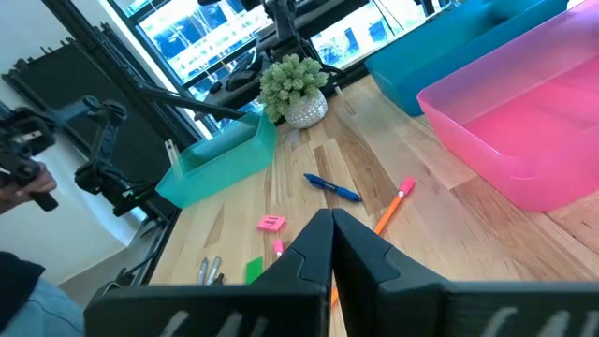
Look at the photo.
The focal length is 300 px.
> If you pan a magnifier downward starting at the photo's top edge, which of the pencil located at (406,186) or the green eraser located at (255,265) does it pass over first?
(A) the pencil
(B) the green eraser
(A)
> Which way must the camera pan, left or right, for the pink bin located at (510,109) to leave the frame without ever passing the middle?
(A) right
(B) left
(B)
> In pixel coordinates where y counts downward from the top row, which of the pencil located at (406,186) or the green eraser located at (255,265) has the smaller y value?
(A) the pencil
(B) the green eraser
(A)
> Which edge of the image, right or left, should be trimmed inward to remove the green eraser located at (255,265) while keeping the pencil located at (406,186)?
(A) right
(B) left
(B)
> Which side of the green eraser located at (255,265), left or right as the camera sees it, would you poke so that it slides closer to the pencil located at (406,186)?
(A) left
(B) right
(A)
